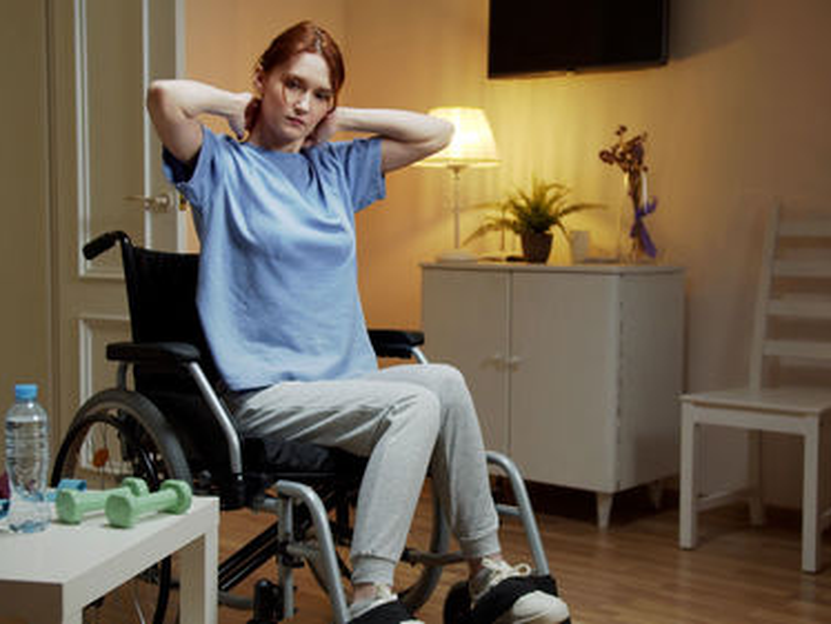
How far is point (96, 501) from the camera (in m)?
1.561
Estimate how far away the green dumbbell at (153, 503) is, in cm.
155.4
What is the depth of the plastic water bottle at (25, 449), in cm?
157.7
